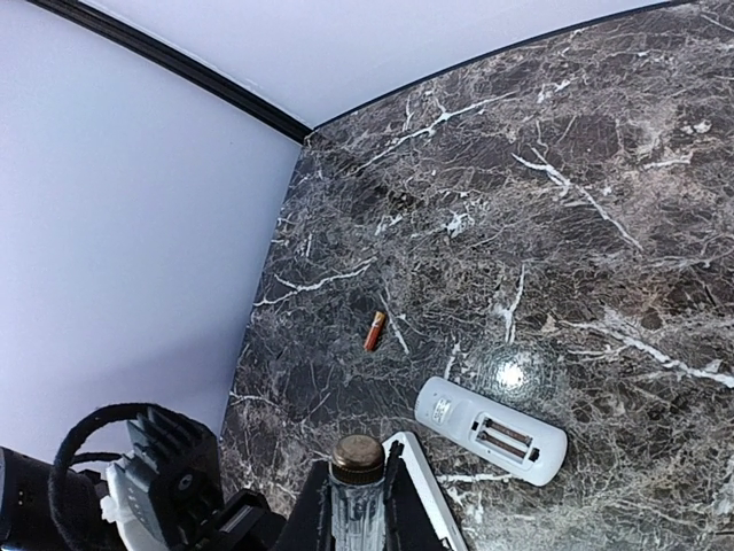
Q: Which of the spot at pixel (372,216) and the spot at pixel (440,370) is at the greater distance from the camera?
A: the spot at pixel (372,216)
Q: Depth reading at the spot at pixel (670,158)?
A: 241 mm
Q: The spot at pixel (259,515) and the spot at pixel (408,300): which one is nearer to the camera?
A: the spot at pixel (259,515)
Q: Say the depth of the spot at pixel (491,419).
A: 285 mm
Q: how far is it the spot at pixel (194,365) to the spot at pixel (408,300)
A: 428 mm
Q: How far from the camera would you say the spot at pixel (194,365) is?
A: 639 mm
